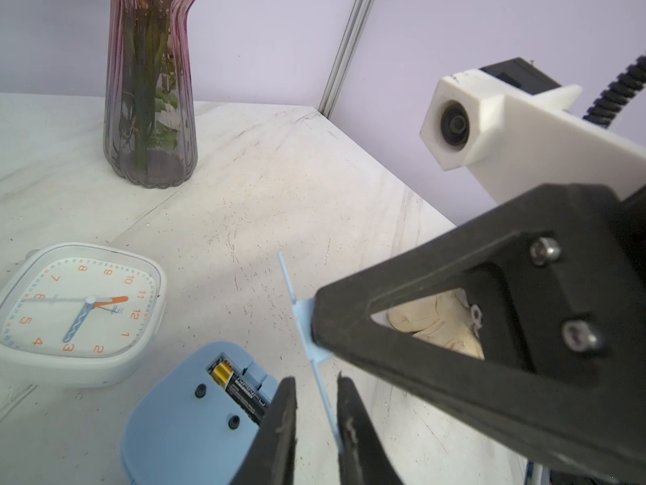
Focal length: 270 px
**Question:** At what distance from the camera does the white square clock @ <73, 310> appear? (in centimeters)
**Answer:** It's about 19.1 cm away.

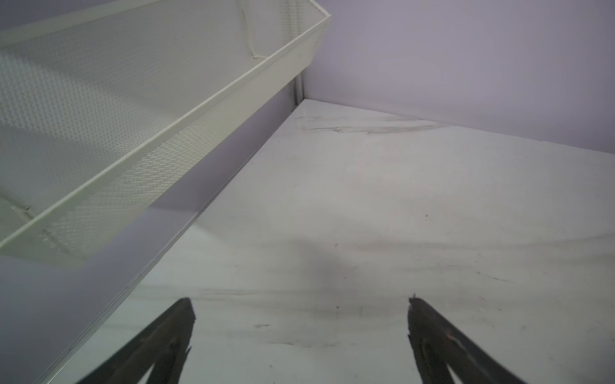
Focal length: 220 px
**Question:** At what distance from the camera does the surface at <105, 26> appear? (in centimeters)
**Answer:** It's about 18.7 cm away.

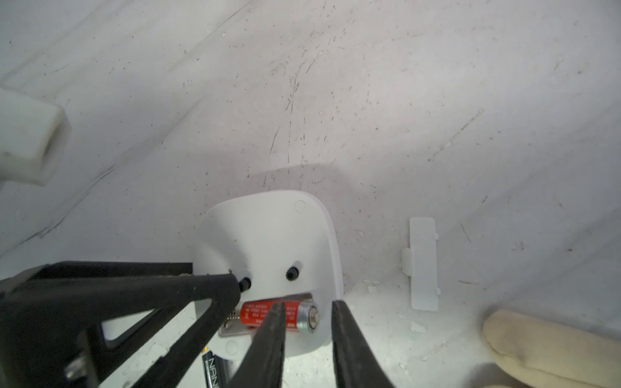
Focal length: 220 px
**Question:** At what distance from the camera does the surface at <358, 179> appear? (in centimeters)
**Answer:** It's about 16.8 cm away.

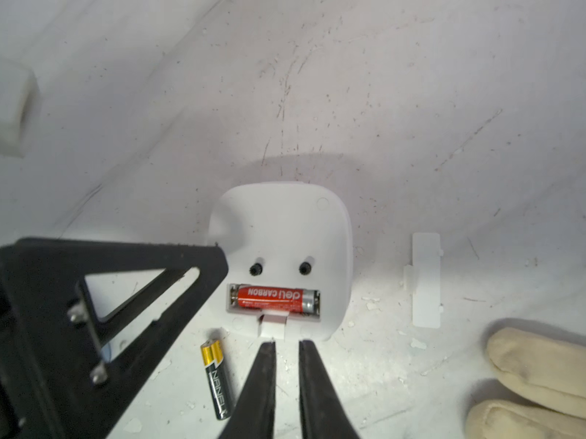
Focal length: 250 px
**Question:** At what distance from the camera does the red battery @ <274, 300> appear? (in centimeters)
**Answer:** It's about 14.8 cm away.

